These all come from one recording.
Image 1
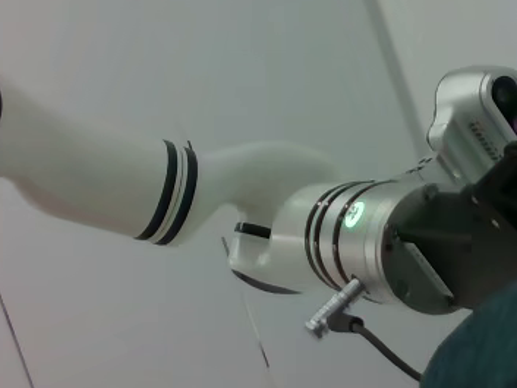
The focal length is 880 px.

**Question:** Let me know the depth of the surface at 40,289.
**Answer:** 4.7 feet

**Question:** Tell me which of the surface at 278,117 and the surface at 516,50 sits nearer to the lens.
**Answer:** the surface at 516,50

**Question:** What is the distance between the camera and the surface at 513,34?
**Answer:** 3.3 feet

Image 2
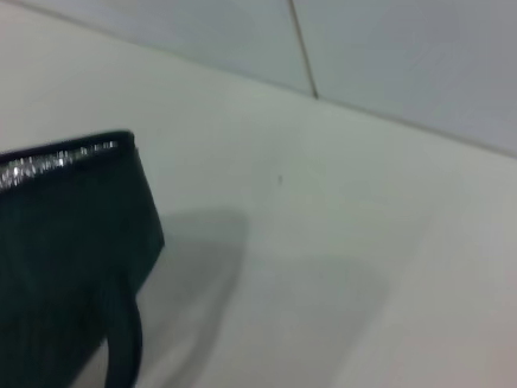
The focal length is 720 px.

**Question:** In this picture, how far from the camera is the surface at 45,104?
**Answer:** 1.8 feet

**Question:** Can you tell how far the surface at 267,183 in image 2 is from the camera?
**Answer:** 1.4 feet

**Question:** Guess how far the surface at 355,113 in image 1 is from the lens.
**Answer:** 4.8 feet

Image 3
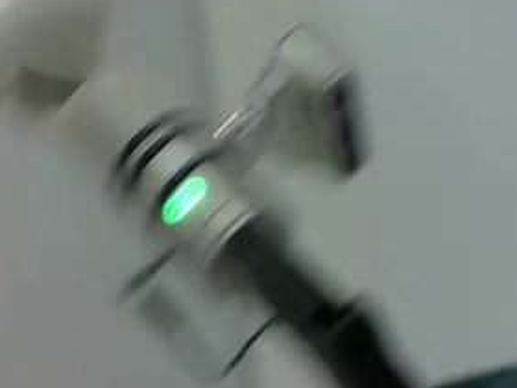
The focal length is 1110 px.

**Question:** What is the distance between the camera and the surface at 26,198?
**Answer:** 4.9 feet

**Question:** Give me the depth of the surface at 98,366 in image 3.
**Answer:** 4.8 feet

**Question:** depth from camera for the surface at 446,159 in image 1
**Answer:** 1.5 feet

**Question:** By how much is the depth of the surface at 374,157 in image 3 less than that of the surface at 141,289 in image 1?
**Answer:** 1.2 feet

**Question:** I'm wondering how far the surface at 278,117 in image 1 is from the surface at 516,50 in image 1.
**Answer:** 1.7 feet

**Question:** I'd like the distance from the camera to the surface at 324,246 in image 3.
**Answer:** 3.9 feet

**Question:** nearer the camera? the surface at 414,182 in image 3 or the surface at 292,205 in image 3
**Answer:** the surface at 414,182 in image 3

